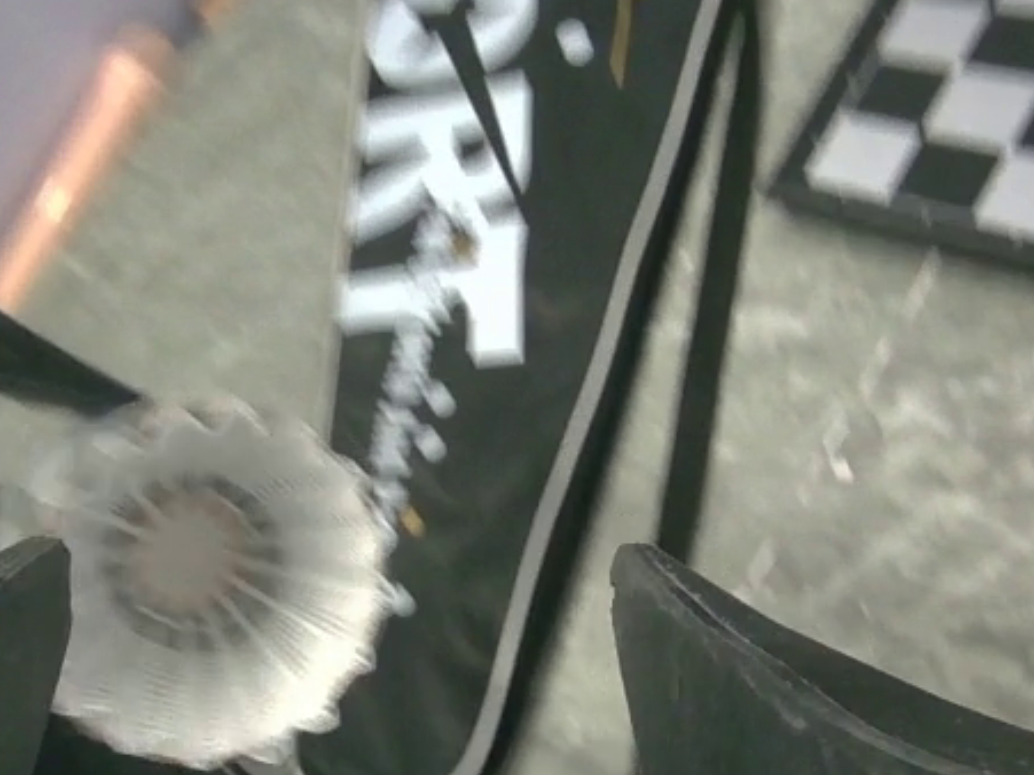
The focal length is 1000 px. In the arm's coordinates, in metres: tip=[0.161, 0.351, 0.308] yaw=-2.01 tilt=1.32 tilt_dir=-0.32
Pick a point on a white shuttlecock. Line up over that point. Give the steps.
White shuttlecock: at (202, 505)
Where the gripper would land: (672, 761)
Gap right in the image ≈ -0.039 m
Gap up in the image ≈ 0.022 m
Image right, in the arm's axes = (cos(yaw), sin(yaw)) = (cos(-2.01), sin(-2.01)) = (-0.425, -0.905)
Image up, in the arm's axes = (-sin(yaw), cos(yaw)) = (0.905, -0.425)
Move = gap right × image right + gap up × image up = -0.039 × (-0.425, -0.905) + 0.022 × (0.905, -0.425) = (0.036, 0.026) m
New position = tip + move = (0.161, 0.351) + (0.036, 0.026) = (0.197, 0.377) m
Distance to move = √(0.036² + 0.026²) = 0.044 m
Lined up before the move (within 0.02 m)? 0.044 ≥ 0.02, so no
